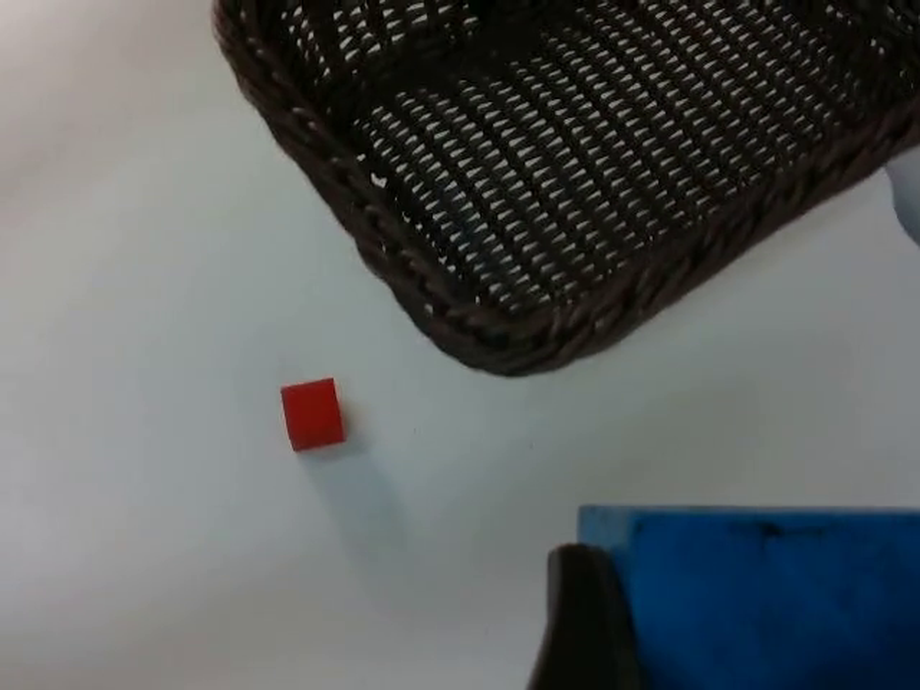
Compute the norm of the vector from the red block at column 312, row 414 to the large blue block at column 762, row 568. [mm]
395
Looking at the picture, what's the actual width of the red block at column 312, row 414? [mm]
30
what is distance of the red block at column 312, row 414 to the camera
[mm]
473
